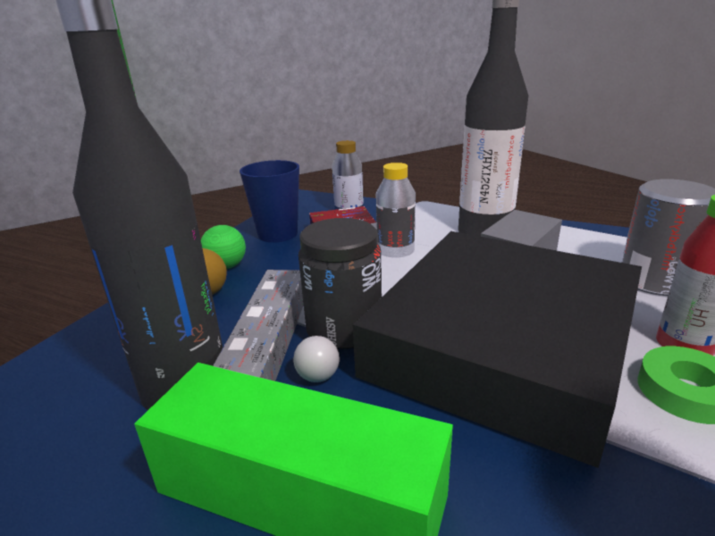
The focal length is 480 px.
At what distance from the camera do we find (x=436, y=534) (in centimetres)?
29.0

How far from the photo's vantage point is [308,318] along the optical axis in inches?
18.14

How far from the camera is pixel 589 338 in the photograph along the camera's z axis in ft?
1.214

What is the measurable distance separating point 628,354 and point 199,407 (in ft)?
1.220

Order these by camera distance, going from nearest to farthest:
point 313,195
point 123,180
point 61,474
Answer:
point 123,180 < point 61,474 < point 313,195

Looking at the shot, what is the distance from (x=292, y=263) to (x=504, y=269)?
282 millimetres

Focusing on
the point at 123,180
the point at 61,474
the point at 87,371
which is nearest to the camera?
the point at 123,180

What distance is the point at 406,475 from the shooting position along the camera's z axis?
0.259 metres

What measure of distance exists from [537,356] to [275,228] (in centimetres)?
43.0

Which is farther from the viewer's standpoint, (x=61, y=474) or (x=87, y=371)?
(x=87, y=371)

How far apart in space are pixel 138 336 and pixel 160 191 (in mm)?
114

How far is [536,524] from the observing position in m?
0.302

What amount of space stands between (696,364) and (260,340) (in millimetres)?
365

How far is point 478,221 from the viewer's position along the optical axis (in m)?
0.656

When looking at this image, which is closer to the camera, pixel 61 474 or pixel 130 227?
pixel 130 227

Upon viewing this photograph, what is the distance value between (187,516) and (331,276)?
8.15 inches

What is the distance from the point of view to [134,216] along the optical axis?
1.046ft

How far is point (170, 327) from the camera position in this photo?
36.2 cm

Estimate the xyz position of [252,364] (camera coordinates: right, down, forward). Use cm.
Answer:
(-8.5, 7.9, 39.3)

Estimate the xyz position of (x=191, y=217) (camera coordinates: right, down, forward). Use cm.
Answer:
(-12.2, -3.7, 35.6)

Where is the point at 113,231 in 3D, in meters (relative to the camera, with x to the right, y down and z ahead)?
(-0.162, -0.024, 0.321)

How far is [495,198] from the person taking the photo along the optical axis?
25.05 inches

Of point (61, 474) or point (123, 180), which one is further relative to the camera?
point (61, 474)
